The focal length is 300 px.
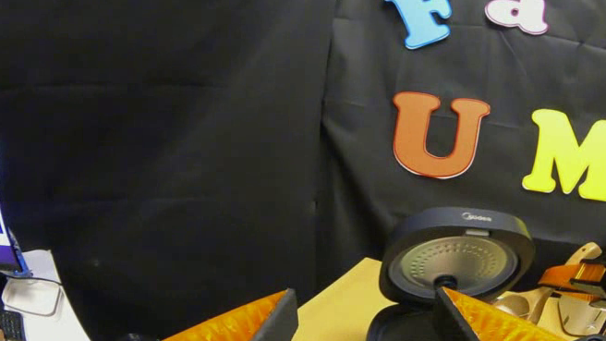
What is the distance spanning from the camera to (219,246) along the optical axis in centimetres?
83.2

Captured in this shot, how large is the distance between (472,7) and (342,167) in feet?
2.676

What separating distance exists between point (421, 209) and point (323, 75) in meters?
0.624

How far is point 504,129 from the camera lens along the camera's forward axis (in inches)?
29.43

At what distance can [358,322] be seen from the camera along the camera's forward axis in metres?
0.568

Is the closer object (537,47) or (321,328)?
(321,328)

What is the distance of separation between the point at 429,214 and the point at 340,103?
2.450 ft

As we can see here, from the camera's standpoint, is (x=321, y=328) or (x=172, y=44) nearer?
(x=321, y=328)

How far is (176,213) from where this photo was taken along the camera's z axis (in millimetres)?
734

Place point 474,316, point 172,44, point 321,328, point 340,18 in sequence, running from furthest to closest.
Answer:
1. point 340,18
2. point 172,44
3. point 321,328
4. point 474,316

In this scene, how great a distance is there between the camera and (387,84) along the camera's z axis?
948 mm

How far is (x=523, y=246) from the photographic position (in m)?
0.279

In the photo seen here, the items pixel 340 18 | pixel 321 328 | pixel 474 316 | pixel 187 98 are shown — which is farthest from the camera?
pixel 340 18

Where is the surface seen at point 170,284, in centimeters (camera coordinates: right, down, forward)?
(-40.1, 35.8, 73.0)

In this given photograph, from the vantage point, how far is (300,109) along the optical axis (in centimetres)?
95.7

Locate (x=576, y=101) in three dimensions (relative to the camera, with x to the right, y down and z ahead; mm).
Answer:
(830, -254, 594)

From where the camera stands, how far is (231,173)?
83.2 centimetres

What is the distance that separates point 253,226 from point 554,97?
106.9 cm

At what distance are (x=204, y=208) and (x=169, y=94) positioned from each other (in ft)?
1.154

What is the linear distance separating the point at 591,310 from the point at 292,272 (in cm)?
95.2

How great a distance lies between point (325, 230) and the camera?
3.550 ft

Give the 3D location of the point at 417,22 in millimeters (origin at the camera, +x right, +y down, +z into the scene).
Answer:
(371, -600, 863)

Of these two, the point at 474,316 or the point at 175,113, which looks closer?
the point at 474,316
